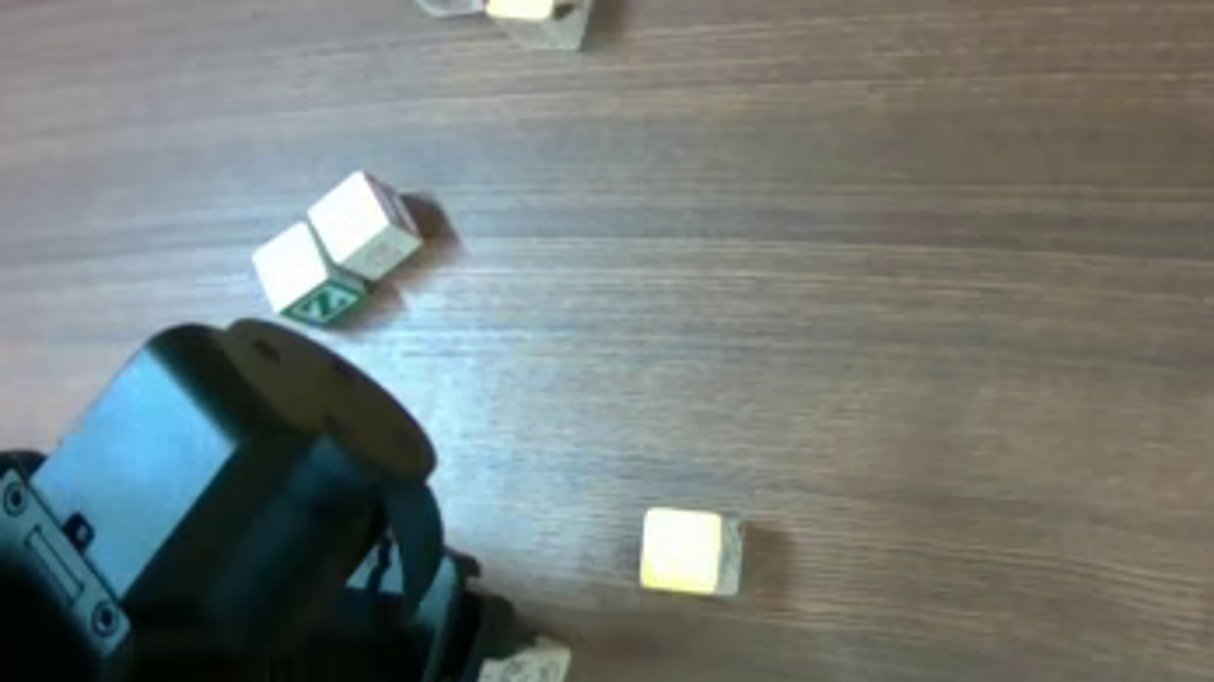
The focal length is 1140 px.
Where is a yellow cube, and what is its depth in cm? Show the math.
Location: (690, 550)
Edges: (645, 550), (739, 550)
Apparent span = 739 - 645 = 94 px
Physical span ≈ 3.6 cm
Depth = focal length · physical span / apparent span = 1140 · 3.6 / 94 = 43.7 cm
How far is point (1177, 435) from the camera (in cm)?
40.7
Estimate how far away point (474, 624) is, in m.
0.370
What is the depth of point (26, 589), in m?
0.245
